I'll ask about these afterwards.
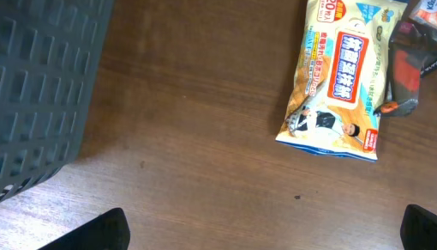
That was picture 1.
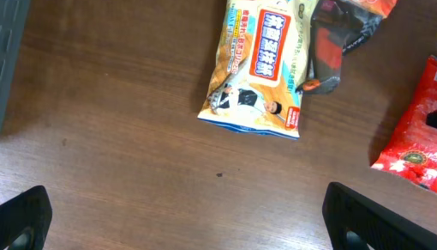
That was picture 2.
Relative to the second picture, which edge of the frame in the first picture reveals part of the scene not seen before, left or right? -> Left
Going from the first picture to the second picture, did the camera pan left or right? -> Right
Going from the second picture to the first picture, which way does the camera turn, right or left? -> Left
